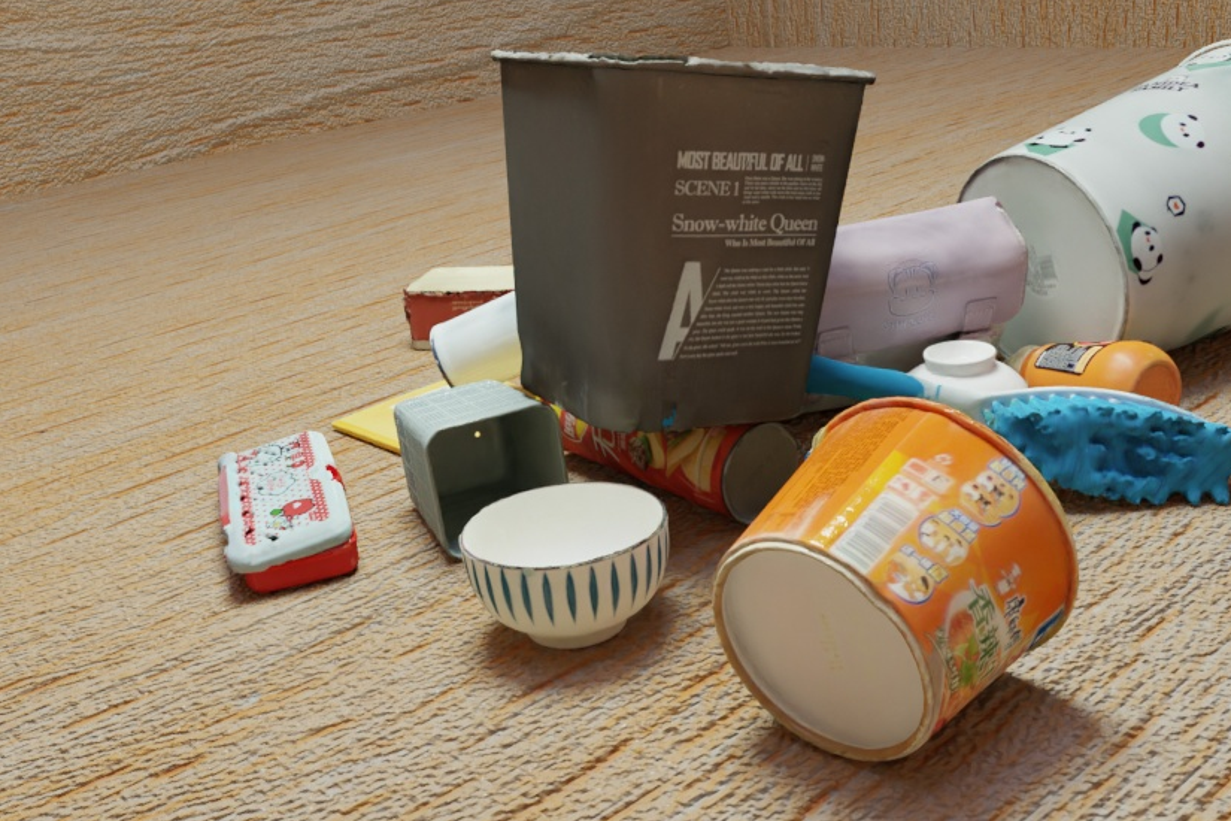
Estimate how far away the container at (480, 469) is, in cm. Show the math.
Edge pixels: (420, 395), (460, 556)
Real span parallel to the image plane: about 11.2 cm
Span in pixels = sqrt((460 - 420)^2 + (556 - 395)^2) = 166 px
Focal length: about 1370 px
Depth = focal length * real span / span in pixels = 1370 * 11.2 / 166 = 92.4 cm
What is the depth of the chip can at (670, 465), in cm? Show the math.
Edge pixels: (561, 445), (800, 462)
Real span parallel to the image plane: about 16.5 cm
Span in pixels = sqrt((800 - 561)^2 + (462 - 445)^2) = 240 px
Depth = focal length * real span / span in pixels = 1370 * 16.5 / 240 = 94.2 cm
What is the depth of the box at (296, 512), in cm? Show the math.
Edge pixels: (264, 444), (302, 585)
Real span parallel to the image plane: about 10.0 cm
Span in pixels = sqrt((302 - 264)^2 + (585 - 444)^2) = 146 px
Depth = focal length * real span / span in pixels = 1370 * 10.0 / 146 = 93.8 cm
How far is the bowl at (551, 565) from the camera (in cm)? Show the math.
Edge pixels: (461, 559), (668, 559)
Real span parallel to the image plane: about 11.6 cm
Span in pixels = 668 - 461 = 207 px
Depth = focal length * real span / span in pixels = 1370 * 11.6 / 207 = 76.8 cm
